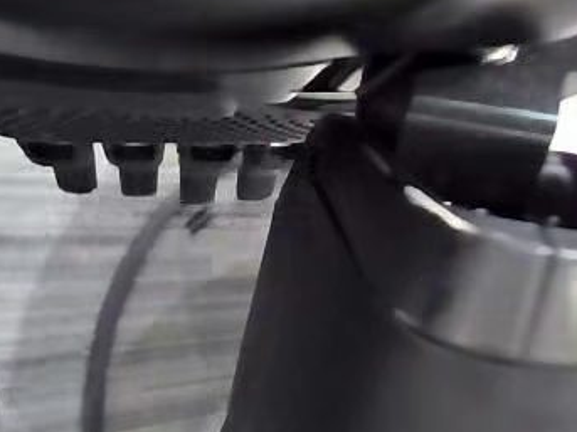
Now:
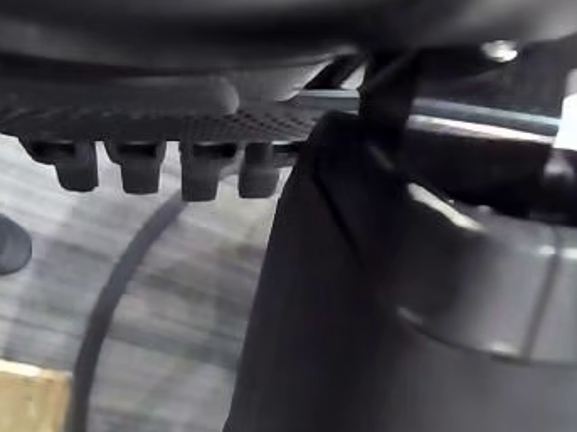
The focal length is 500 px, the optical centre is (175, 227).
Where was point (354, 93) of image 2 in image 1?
on the gripper
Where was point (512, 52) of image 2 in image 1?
moved
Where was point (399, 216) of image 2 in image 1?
on the gripper
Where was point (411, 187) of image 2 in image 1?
on the gripper
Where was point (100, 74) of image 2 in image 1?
on the gripper
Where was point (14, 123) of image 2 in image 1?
on the gripper
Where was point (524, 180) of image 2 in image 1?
on the gripper
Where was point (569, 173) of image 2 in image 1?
on the gripper
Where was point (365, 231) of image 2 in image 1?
on the gripper
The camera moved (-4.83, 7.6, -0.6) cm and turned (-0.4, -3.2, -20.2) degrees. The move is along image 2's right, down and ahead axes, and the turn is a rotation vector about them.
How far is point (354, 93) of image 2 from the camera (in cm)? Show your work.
In image 1: it moves with the camera, so can't triangulate
Depth ≈ 6.3 cm
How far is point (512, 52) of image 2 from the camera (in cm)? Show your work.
In image 1: it moved, so can't triangulate
Depth ≈ 4.9 cm
